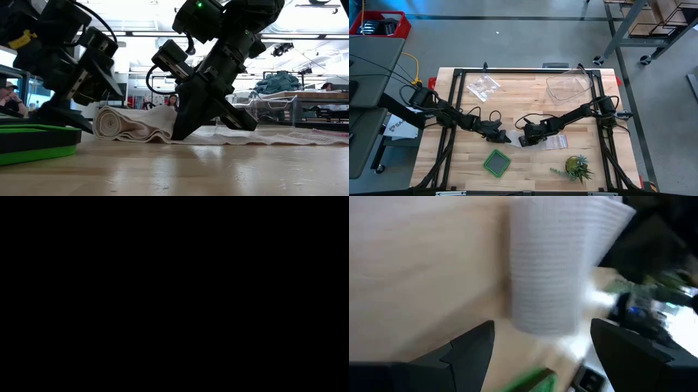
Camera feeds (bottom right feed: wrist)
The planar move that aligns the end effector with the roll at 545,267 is zero centimetres to the right and four centimetres up.
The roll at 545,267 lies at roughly ten centimetres from the camera.
